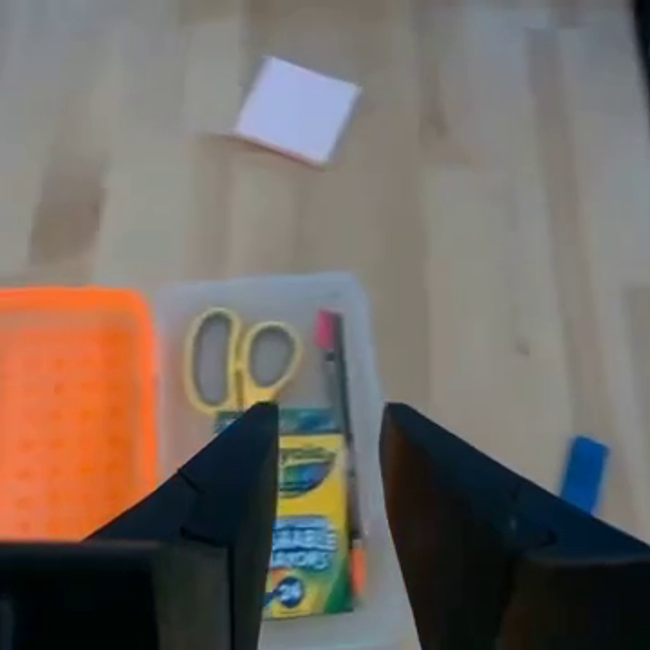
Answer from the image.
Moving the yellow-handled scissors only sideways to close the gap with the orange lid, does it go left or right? Left
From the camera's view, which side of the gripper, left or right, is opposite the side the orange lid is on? Right
